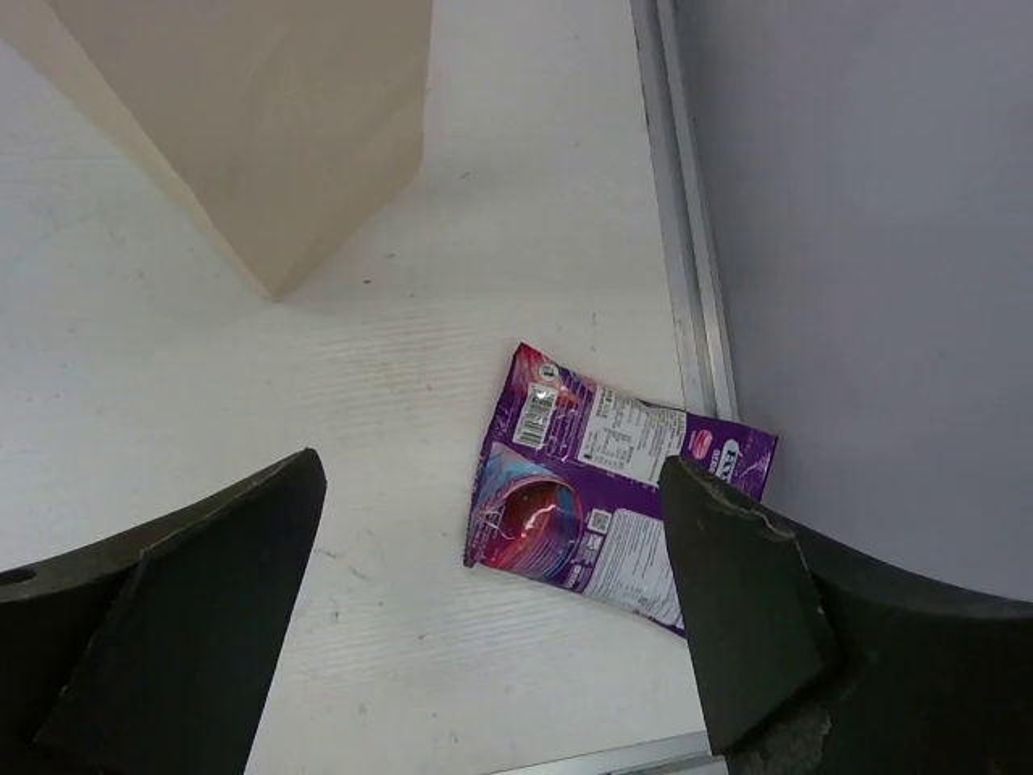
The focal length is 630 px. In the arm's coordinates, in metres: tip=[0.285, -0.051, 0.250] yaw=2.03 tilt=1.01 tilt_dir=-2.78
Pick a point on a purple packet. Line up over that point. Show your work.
Purple packet: pixel (606, 501)
Spot straight below the gripper: (449, 468)
Error right in the image ≈ 0.087 m
Error up in the image ≈ -0.018 m
Image right, in the arm's axes = (cos(yaw), sin(yaw)) = (cos(2.03), sin(2.03)) = (-0.443, 0.896)
Image up, in the arm's axes = (-sin(yaw), cos(yaw)) = (-0.896, -0.443)
Move = error right × image right + error up × image up = 0.087 × (-0.443, 0.896) + (-0.018) × (-0.896, -0.443) = (-0.022, 0.086) m
New position = tip + move = (0.285, -0.051) + (-0.022, 0.086) = (0.263, 0.035) m
Length of the move = √((-0.022)² + 0.086²) = 0.089 m
Lined up to begin with (within 0.02 m)? 0.089 ≥ 0.02, so no
